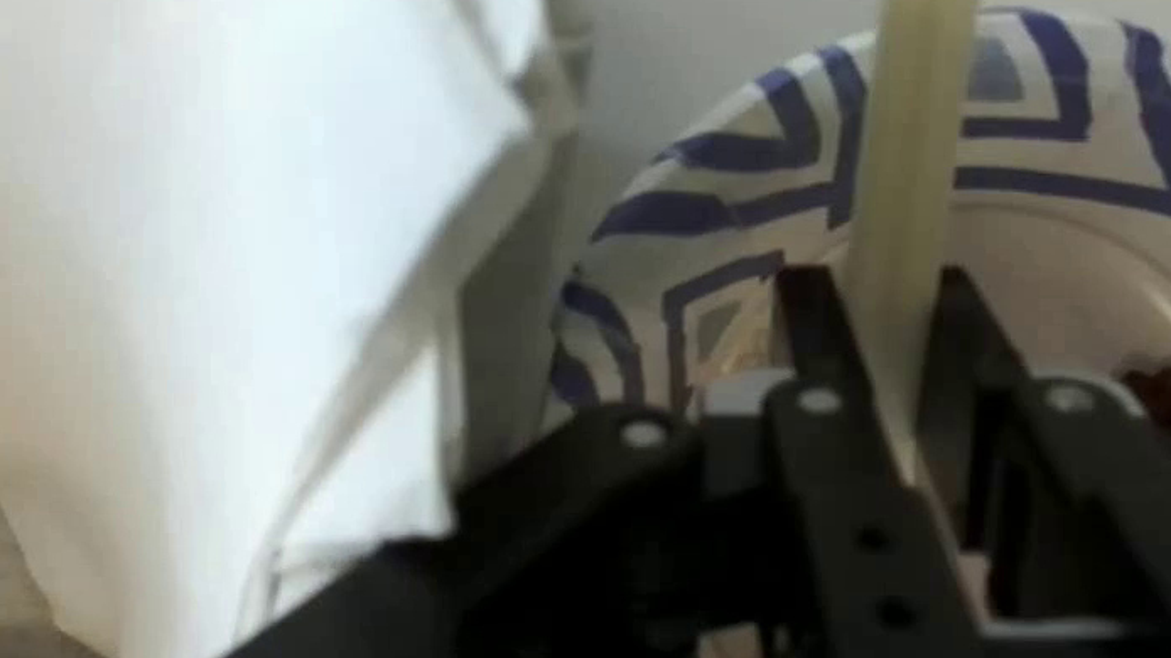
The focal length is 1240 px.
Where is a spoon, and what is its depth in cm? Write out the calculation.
Location: (928, 31)
Edge pixels: (864, 123), (956, 135)
Apparent size = √((956 − 864)² + (135 − 123)²) = 93 px
Actual size ≈ 1.1 cm
Depth = focal length × actual size / apparent size = 1240 × 1.1 / 93 = 14.7 cm
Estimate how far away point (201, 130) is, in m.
0.122
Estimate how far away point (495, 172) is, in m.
0.100
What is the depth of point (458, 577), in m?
0.099
